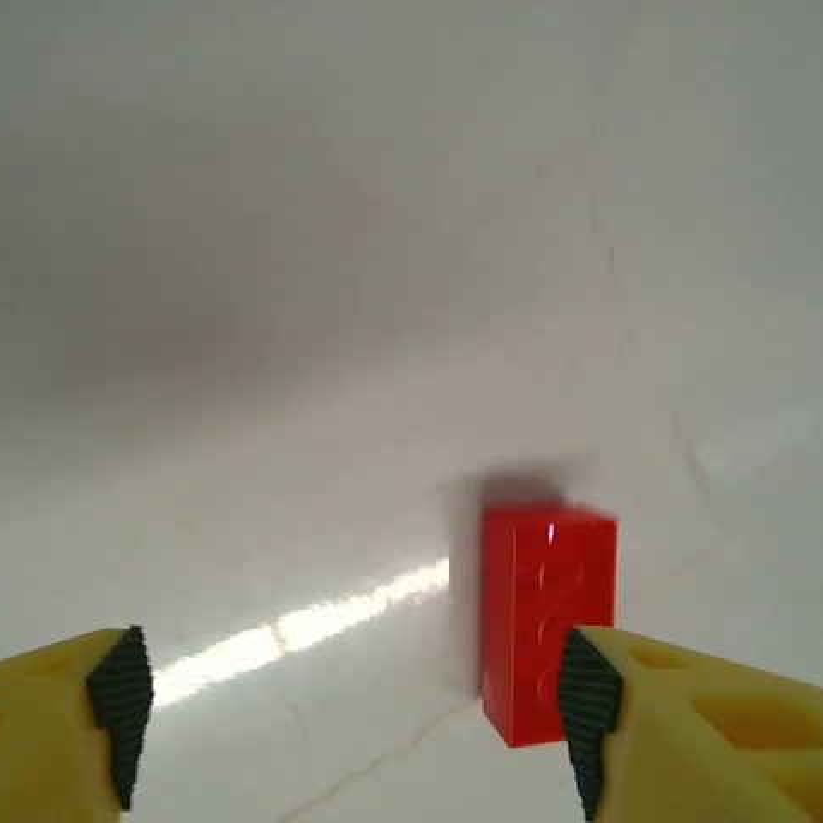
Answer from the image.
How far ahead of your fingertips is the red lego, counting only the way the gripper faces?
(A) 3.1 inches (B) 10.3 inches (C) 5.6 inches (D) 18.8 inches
(A)
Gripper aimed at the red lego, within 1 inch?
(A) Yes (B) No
(B)
